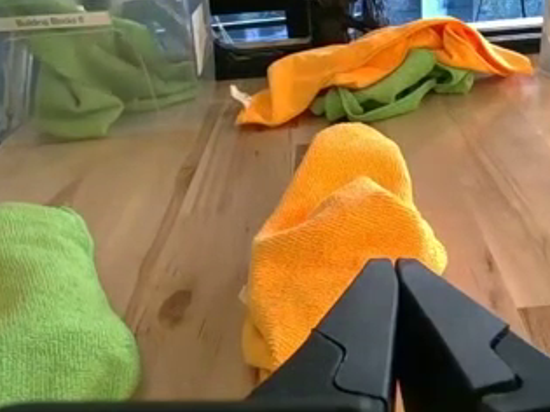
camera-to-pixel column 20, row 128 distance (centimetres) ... 62
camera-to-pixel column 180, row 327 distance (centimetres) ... 34
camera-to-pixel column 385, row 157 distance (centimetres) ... 38
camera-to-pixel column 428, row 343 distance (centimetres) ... 8
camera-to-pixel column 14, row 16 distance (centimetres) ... 54
